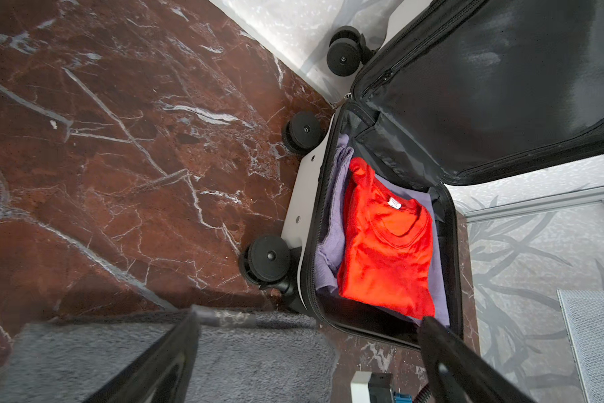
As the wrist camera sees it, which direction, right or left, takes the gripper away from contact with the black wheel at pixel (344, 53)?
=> left
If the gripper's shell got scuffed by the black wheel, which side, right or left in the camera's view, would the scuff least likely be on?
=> left
